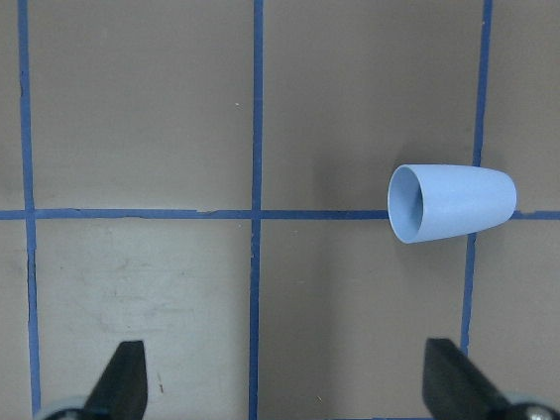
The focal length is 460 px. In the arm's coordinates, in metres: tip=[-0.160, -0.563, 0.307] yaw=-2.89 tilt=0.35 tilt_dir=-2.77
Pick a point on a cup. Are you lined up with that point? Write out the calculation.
Cup: pixel (437, 202)
Going straight down, the gripper lands at: (158, 226)
Error right in the image ~ 0.239 m
Error up in the image ~ 0.023 m
Image right, in the arm's axes = (cos(yaw), sin(yaw)) = (cos(-2.89), sin(-2.89)) = (-0.969, -0.249)
Image up, in the arm's axes = (-sin(yaw), cos(yaw)) = (0.249, -0.969)
Move = error right * image right + error up * image up = 0.239 * (-0.969, -0.249) + 0.023 * (0.249, -0.969) = (-0.226, -0.082) m
Target = tip + move = (-0.160, -0.563) + (-0.226, -0.082) = (-0.386, -0.645) m
Length of the move = sqrt((-0.226)**2 + (-0.082)**2) = 0.240 m
Lined up (within 0.02 m)? 0.240 >= 0.02, so no
